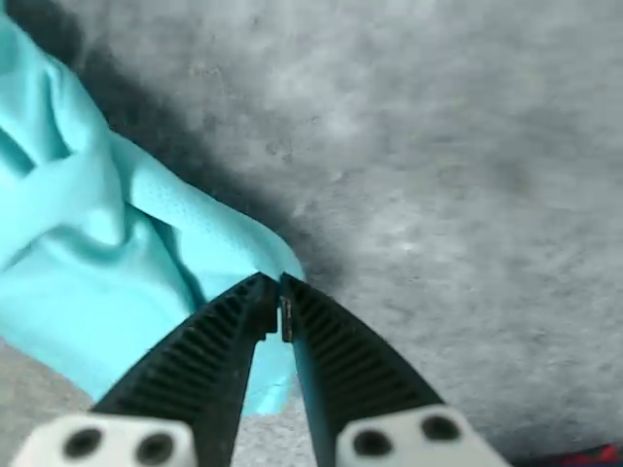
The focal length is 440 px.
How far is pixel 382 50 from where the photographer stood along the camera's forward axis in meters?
0.126

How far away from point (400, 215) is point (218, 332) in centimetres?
7.9

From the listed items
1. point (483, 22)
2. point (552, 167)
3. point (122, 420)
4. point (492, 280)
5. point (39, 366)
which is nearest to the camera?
point (122, 420)

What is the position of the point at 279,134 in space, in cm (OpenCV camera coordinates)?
(-0.8, -2.9, 14.1)

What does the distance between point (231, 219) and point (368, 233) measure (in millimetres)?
51

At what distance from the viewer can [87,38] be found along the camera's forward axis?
0.426 ft

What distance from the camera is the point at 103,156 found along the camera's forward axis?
0.401 feet

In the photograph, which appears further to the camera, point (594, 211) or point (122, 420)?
point (594, 211)

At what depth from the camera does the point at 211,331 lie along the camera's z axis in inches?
4.09

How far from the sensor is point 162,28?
4.98 inches

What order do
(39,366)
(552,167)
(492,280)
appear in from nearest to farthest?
1. (552,167)
2. (492,280)
3. (39,366)

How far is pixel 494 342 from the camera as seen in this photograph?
0.184 meters

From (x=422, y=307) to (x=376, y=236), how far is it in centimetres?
3.9

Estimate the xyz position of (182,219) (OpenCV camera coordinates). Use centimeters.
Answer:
(-3.7, -0.2, 13.1)

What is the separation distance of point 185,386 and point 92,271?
2.58 inches

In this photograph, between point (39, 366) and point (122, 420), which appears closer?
point (122, 420)

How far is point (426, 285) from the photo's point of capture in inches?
6.68

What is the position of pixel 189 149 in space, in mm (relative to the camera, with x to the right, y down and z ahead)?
(-39, -26, 146)

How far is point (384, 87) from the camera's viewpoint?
0.131 m

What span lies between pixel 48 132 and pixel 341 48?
3.28 inches

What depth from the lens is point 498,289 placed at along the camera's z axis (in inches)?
6.64

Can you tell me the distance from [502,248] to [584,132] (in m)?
0.046

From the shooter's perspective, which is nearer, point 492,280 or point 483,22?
point 483,22
